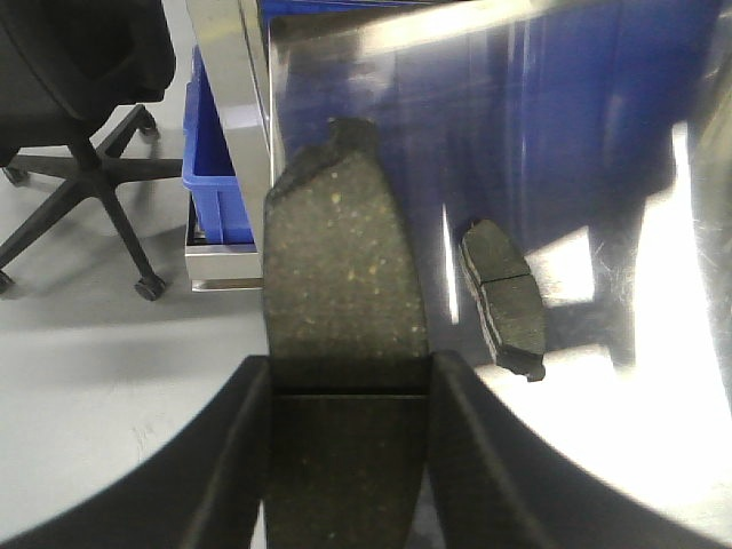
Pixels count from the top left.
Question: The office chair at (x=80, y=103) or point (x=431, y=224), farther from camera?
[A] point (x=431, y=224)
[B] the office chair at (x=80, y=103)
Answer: [B] the office chair at (x=80, y=103)

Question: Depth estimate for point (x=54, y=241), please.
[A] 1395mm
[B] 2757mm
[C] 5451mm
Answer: [A] 1395mm

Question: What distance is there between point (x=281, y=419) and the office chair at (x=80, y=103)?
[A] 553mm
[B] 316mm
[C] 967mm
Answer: [C] 967mm

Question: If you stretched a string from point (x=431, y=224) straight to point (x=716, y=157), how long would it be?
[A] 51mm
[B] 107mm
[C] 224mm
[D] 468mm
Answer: [C] 224mm

